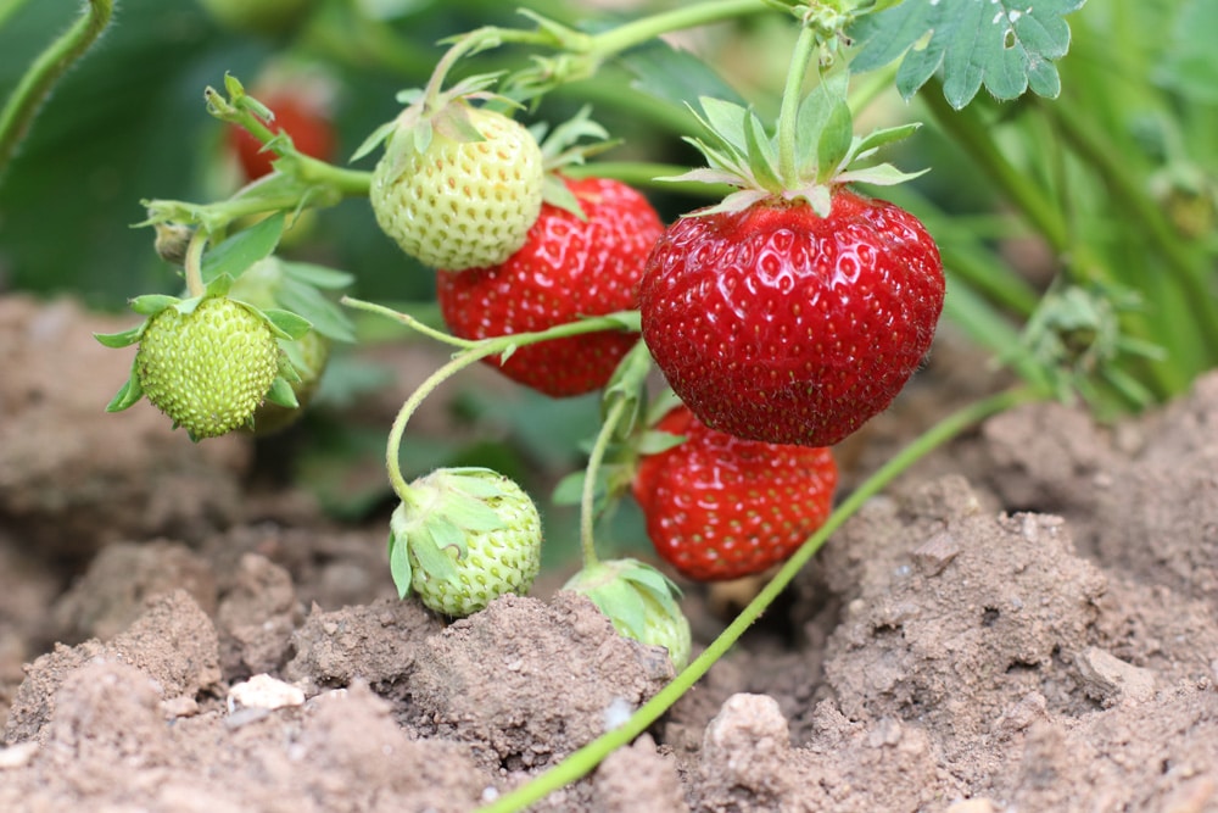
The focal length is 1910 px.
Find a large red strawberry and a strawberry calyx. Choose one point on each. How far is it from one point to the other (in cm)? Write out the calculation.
Large red strawberry: pixel (791, 290), depth ≈ 23.5 cm
Strawberry calyx: pixel (791, 150), depth ≈ 23.5 cm
Gap across the image ≈ 1.7 cm
Depth gap = 23.5 - 23.5 = 0.0 cm
Straight-line distance = √(gap across the image² + depth gap²) = √(1.7² + 0.0²) = 1.7 cm
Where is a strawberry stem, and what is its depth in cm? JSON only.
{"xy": [465, 362], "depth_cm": 25.3}
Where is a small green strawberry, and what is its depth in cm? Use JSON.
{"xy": [208, 358], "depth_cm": 24.0}
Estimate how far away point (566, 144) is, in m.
0.275
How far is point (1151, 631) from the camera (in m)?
0.258
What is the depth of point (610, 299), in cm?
27.0
